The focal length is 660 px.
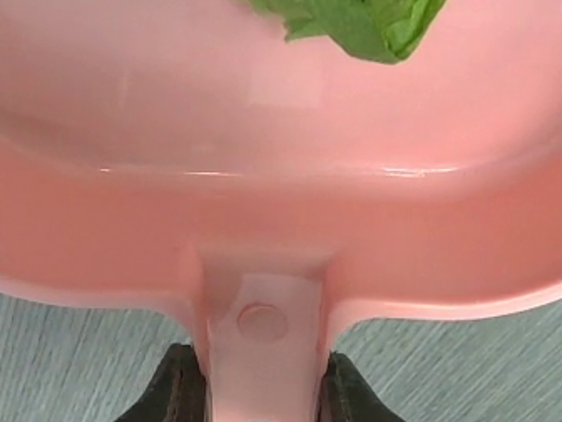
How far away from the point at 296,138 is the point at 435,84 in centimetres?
2.8

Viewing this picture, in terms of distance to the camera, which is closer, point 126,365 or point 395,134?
point 395,134

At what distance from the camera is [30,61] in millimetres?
121

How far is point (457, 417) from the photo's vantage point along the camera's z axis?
21.7 cm

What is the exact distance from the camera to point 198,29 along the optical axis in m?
0.118

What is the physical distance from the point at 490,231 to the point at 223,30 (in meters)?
0.060

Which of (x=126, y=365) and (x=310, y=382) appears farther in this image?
(x=126, y=365)

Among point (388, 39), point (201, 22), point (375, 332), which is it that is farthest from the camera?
point (375, 332)

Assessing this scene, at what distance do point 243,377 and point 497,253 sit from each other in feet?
0.177

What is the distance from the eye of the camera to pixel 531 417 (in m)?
0.219

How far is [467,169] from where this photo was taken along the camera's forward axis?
0.130 metres

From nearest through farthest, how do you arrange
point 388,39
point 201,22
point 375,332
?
point 388,39
point 201,22
point 375,332

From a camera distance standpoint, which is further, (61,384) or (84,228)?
(61,384)

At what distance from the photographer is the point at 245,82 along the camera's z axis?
0.123 metres

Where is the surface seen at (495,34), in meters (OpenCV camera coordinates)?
(0.037, -0.030, 0.117)

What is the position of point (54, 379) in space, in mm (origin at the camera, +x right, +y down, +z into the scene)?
(-70, 52, 197)

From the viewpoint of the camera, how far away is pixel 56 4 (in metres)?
0.115

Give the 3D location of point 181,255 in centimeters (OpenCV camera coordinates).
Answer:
(-1.8, 0.8, 12.0)

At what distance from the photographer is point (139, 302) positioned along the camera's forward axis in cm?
11.5

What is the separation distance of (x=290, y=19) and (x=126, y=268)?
0.051 meters

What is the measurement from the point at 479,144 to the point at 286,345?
0.176 feet

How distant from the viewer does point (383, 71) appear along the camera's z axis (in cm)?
12.2

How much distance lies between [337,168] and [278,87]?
20mm
